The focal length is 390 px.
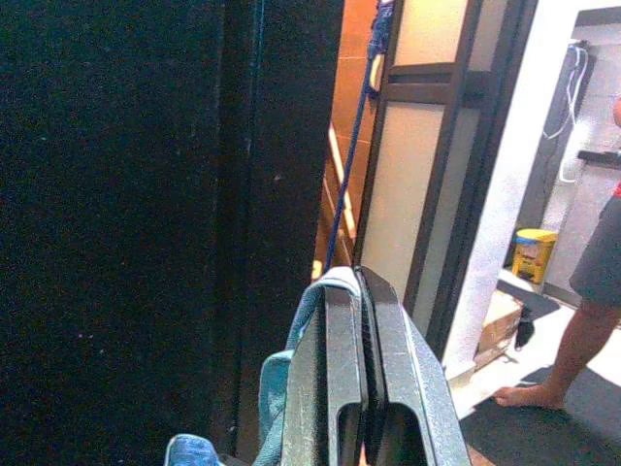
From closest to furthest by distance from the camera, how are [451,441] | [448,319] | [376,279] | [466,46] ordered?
[451,441]
[376,279]
[466,46]
[448,319]

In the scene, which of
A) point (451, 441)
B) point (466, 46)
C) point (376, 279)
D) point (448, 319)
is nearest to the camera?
point (451, 441)

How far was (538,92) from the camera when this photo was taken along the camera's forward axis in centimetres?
101.6

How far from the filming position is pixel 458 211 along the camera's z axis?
1028 mm

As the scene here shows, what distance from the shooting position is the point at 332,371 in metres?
0.071

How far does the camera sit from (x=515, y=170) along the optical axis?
107.1 centimetres

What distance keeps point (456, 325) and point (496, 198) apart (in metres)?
0.383

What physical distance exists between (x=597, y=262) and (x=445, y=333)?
45.4 centimetres

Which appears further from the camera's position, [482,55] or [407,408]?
[482,55]

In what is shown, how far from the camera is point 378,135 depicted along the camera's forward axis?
1.162 m

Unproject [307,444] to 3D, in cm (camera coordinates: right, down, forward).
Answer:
(-0.1, 3.5, 6.2)

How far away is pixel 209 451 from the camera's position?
1.194ft

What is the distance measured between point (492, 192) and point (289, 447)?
1093 mm

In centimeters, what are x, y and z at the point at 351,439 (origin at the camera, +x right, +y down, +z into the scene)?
(0.7, 3.7, 6.7)

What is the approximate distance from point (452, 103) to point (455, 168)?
160 mm

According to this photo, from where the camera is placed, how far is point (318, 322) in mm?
84

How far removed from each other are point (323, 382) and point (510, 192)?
3.820ft

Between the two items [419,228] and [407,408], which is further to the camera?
[419,228]

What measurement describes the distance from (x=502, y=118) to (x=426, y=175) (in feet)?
0.751

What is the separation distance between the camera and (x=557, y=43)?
994 millimetres

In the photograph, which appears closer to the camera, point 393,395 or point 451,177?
point 393,395

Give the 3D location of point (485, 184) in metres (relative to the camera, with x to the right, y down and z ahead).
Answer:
(0.446, -0.108, 1.012)

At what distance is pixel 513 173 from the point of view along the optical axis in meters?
1.067
